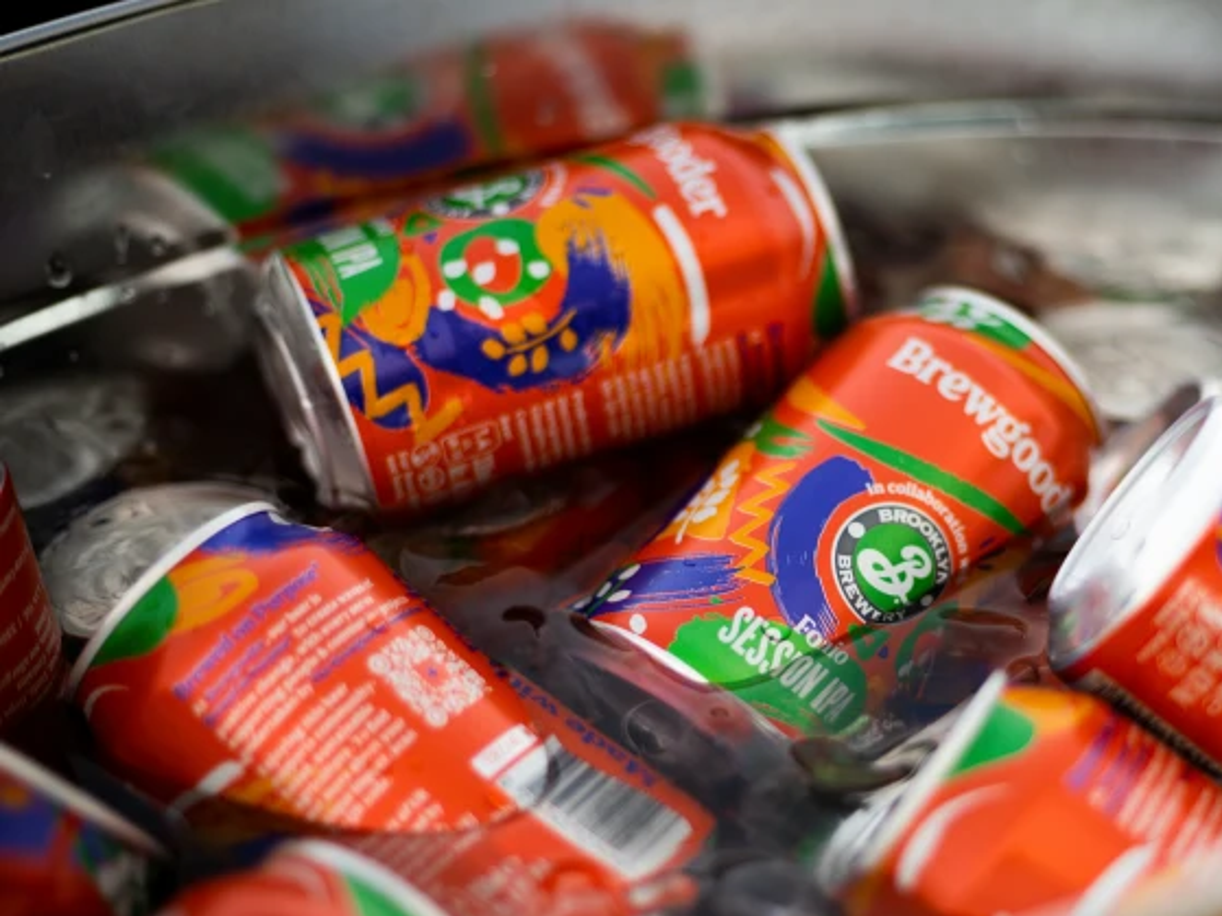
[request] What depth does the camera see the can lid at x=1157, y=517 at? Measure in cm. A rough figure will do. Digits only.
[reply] 41
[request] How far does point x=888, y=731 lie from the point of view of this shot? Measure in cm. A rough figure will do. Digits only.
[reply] 46
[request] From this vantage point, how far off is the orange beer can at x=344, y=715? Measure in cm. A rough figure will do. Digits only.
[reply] 41
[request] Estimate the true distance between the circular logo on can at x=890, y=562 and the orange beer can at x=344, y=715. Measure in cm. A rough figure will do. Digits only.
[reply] 11
